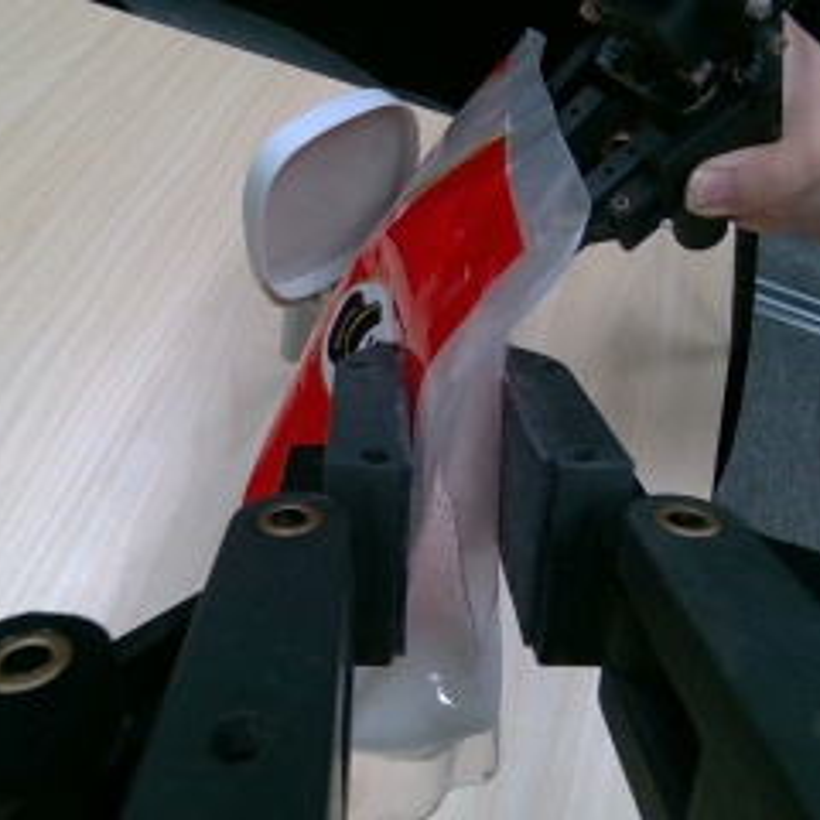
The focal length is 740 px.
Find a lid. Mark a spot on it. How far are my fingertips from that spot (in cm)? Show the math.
Where the fingertips would meet: pixel (461, 423), depth ≈ 11.2 cm
Lid: pixel (333, 165), depth ≈ 26.8 cm
Forward = object depth - fingertip depth = 26.8 - 11.2 = 15.6 cm
Right of the fingertips ≈ -3.2 cm
Down from the fingertips ≈ -9.1 cm
Distance = sqrt(forward^2 + right^2 + down^2) = sqrt(15.6^2 + (-3.2)^2 + (-9.1)^2) = 18.3 cm
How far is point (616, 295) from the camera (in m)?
0.463
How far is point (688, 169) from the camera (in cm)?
24.8
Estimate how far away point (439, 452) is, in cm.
10.0
